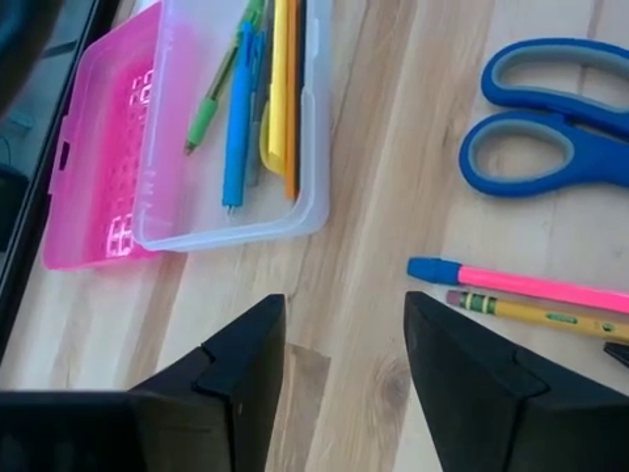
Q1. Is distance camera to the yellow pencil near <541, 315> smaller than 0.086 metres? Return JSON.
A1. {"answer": false}

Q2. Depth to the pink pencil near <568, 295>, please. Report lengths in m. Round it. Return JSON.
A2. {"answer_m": 0.16}

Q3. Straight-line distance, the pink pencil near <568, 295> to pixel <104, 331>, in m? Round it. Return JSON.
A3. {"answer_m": 0.32}

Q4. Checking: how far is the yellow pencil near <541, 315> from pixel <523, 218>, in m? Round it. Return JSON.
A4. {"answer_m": 0.04}

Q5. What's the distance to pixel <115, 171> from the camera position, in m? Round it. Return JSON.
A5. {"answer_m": 0.37}

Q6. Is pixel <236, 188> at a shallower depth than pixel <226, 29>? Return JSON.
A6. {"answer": true}

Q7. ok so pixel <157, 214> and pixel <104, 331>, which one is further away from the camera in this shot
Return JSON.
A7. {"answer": "pixel <104, 331>"}

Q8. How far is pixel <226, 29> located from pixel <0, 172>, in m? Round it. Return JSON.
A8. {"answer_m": 2.69}

